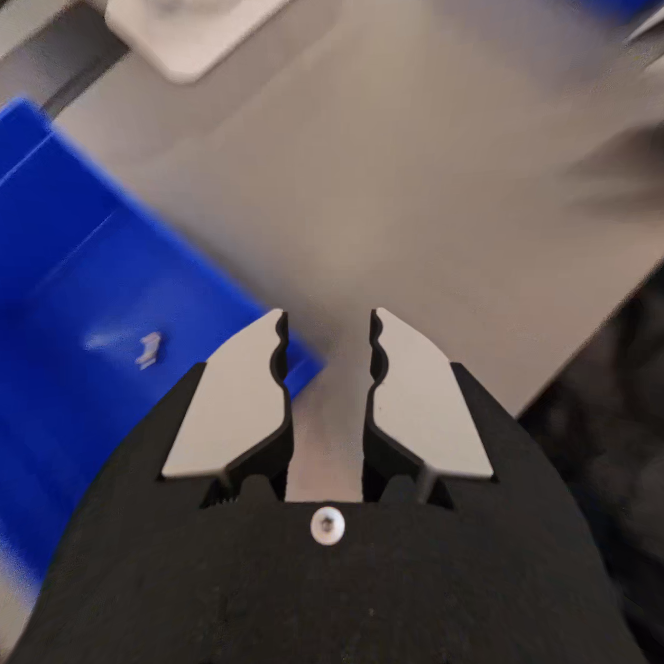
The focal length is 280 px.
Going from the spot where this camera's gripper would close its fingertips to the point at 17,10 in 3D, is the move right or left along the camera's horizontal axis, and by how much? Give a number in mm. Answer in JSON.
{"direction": "left", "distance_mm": 395}

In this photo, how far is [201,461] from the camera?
0.063m

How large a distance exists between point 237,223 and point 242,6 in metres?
0.270

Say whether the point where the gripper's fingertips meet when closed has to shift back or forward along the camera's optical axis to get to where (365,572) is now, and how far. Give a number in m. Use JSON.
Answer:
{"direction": "back", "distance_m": 0.100}

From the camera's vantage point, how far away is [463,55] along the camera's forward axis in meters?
0.302

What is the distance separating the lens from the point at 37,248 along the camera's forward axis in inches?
10.69

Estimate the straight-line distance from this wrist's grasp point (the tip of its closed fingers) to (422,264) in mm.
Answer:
166

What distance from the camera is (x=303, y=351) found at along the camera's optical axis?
232mm

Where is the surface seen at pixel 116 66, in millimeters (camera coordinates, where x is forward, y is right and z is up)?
(329, -255, 314)

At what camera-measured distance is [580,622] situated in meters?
0.041

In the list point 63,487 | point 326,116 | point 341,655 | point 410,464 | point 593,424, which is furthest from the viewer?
point 326,116

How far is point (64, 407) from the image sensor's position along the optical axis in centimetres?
26.2

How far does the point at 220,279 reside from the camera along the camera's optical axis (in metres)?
0.186

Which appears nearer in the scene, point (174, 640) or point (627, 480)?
point (174, 640)

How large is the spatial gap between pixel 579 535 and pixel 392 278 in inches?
9.36

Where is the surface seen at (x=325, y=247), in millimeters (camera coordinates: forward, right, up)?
(281, -6, 85)

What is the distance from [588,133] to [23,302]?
602mm

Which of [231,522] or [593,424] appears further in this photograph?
[593,424]

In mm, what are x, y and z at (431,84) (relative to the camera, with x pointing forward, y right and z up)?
(299, 107, 266)

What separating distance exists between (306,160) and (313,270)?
0.402 feet

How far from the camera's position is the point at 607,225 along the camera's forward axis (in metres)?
0.264

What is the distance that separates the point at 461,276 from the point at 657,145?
23.3 cm

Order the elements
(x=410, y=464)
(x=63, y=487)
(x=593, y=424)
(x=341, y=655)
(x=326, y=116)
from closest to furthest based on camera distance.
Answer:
(x=341, y=655) < (x=410, y=464) < (x=63, y=487) < (x=593, y=424) < (x=326, y=116)

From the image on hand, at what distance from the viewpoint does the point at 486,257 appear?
0.879ft

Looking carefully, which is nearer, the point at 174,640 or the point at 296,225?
the point at 174,640

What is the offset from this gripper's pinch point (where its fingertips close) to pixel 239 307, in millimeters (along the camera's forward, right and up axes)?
(132, -90, 15)

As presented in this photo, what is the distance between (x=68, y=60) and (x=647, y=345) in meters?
0.705
